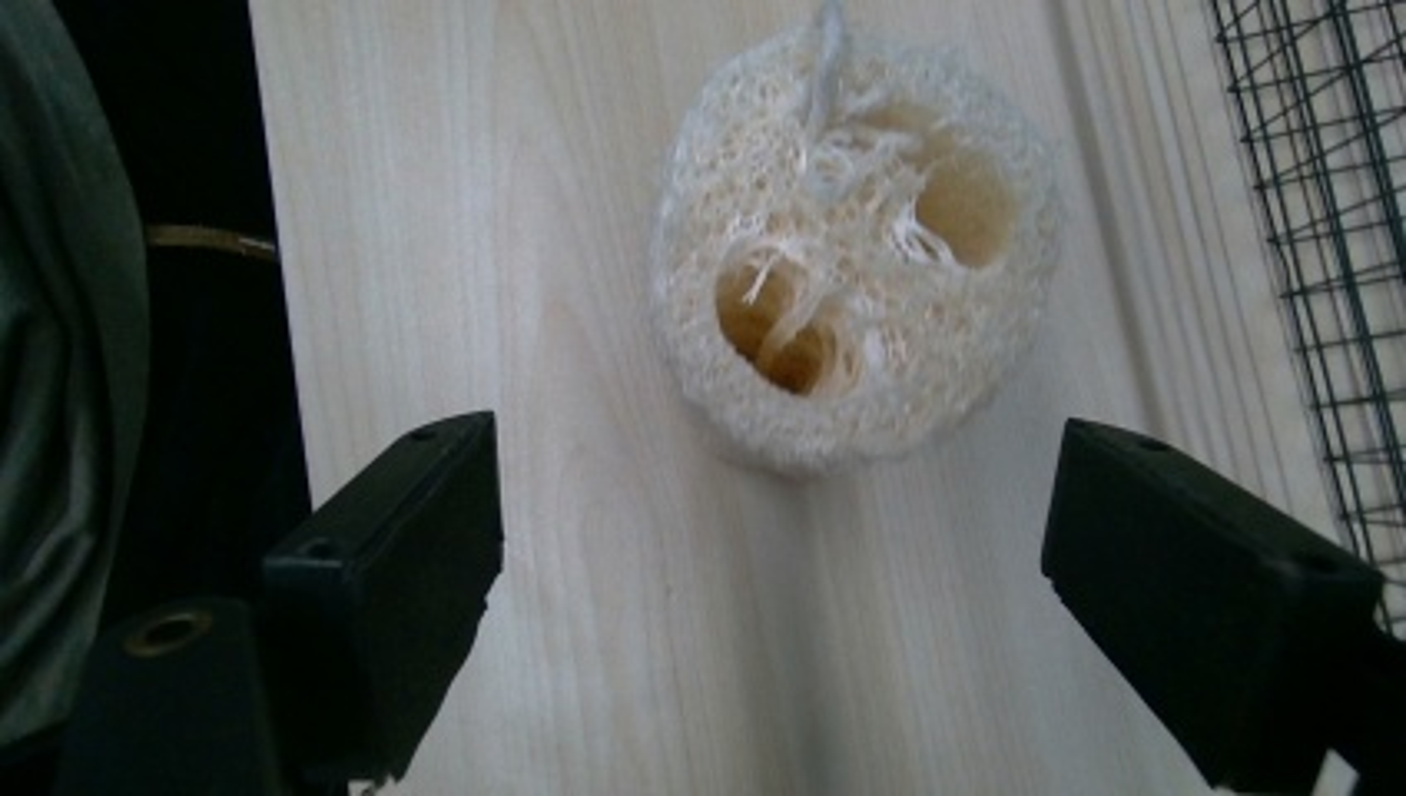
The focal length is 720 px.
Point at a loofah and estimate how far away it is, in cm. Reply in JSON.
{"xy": [853, 250], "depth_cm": 10.1}
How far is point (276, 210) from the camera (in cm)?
18.9
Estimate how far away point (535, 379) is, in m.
0.182
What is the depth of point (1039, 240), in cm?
10.3
